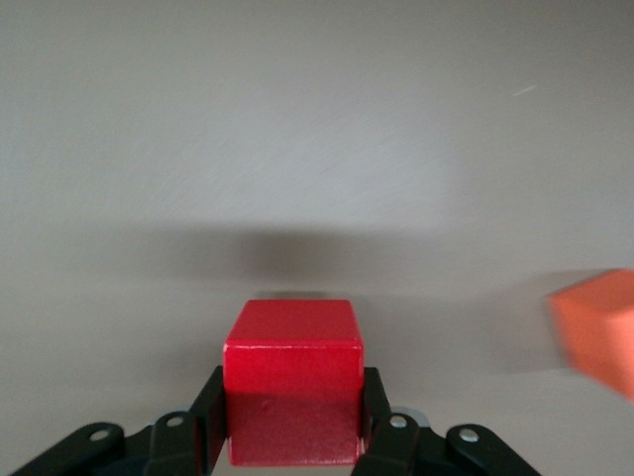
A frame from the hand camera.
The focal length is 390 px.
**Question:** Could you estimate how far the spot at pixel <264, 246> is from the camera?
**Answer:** Estimated at 233 mm.

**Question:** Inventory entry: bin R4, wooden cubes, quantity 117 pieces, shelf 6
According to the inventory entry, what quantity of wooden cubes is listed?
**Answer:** 117 pieces

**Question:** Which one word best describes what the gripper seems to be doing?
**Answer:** Grasping

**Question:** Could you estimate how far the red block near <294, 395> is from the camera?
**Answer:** It's 140 mm away.

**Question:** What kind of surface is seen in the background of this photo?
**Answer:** A plain, smooth grey surface

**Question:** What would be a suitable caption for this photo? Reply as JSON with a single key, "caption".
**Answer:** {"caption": "A black gripper holds a red block, with an orange block off to the right"}

